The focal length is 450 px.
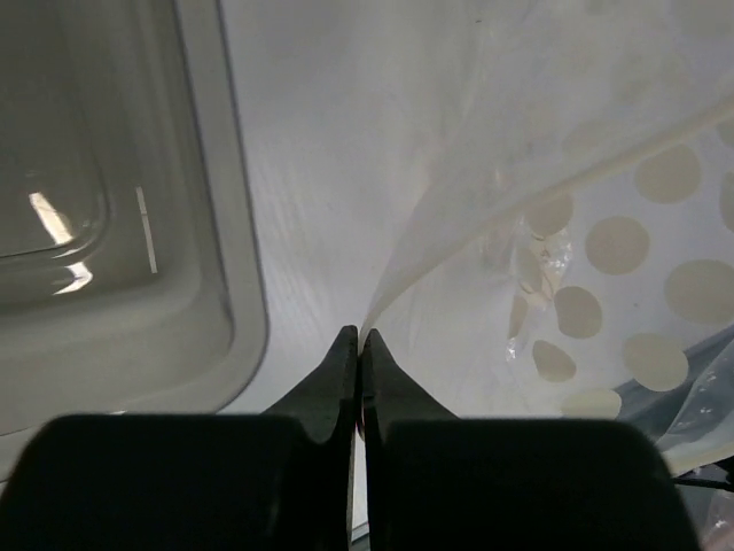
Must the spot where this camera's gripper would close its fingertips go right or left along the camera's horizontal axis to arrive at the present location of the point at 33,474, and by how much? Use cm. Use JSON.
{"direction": "left", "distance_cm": 2.3}

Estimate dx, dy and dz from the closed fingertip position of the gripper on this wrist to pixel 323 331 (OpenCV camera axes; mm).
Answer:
(-28, 15, 153)

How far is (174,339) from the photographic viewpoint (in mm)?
262

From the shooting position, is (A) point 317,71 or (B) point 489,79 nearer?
(A) point 317,71

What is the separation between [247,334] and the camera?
189mm

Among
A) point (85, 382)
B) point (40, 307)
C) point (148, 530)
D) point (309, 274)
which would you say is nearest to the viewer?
point (148, 530)

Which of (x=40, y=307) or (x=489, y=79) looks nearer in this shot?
(x=40, y=307)

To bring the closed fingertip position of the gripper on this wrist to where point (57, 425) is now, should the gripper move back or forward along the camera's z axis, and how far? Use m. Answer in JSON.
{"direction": "back", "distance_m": 0.114}

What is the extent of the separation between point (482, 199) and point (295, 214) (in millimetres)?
133

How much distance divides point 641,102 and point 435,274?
194 millimetres

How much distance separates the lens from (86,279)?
236 mm

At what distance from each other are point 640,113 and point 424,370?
0.245 metres

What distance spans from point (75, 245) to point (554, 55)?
323 mm

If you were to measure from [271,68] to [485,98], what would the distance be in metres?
0.144

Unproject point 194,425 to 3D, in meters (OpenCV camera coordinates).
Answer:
(-0.013, 0.011, 0.034)

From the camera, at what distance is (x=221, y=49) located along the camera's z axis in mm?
232

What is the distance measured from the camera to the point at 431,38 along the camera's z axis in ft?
0.899

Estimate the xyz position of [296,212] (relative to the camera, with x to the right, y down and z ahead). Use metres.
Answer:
(-0.044, -0.040, 0.272)

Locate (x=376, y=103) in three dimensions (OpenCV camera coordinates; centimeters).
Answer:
(0.5, -10.7, 27.2)

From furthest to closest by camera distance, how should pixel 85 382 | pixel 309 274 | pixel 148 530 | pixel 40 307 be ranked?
1. pixel 309 274
2. pixel 40 307
3. pixel 85 382
4. pixel 148 530

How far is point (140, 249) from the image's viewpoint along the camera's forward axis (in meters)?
0.243

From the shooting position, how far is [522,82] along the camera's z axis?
30.6cm

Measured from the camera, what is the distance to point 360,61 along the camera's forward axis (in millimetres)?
261

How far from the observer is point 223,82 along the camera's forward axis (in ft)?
0.775

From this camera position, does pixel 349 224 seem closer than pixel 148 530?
No

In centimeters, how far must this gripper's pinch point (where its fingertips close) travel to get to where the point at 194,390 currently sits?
8.9

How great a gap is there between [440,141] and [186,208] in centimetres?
16.5
